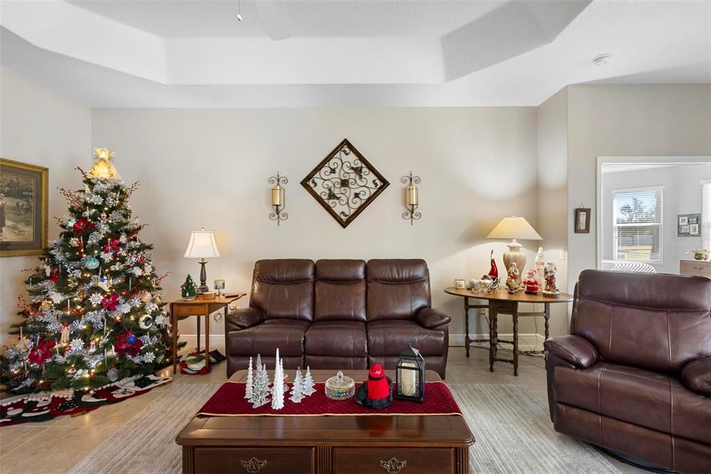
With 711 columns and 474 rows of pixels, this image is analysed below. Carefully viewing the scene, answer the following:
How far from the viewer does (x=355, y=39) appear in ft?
10.5

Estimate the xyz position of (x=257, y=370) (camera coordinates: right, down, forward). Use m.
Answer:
(-0.58, 0.79, 1.94)

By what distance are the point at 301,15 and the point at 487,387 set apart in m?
3.65

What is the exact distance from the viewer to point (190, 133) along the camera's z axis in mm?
4082

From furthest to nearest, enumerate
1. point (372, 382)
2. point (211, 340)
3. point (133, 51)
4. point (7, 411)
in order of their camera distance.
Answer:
point (211, 340) > point (133, 51) > point (7, 411) > point (372, 382)

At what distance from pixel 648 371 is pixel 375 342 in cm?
190

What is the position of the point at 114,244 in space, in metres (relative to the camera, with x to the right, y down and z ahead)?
(-2.31, 0.08, 3.15)

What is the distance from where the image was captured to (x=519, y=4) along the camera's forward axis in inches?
105

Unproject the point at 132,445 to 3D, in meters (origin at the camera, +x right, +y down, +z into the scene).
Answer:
(-1.46, 1.36, 2.15)

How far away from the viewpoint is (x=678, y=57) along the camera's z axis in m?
2.99

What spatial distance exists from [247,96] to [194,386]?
121 inches

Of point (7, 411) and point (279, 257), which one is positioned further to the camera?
point (279, 257)

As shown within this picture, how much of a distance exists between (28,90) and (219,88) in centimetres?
186

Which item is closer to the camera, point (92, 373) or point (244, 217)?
point (92, 373)

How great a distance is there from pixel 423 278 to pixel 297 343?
4.99 ft

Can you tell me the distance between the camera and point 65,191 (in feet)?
12.1

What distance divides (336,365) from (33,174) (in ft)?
11.9

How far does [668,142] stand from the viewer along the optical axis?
3.51 metres

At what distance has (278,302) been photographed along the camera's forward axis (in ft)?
11.5

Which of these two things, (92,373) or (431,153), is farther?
(431,153)

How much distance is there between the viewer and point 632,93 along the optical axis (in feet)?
11.6

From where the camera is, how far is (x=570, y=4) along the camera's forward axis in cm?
243

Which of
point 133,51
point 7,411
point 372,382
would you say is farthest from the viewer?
point 133,51
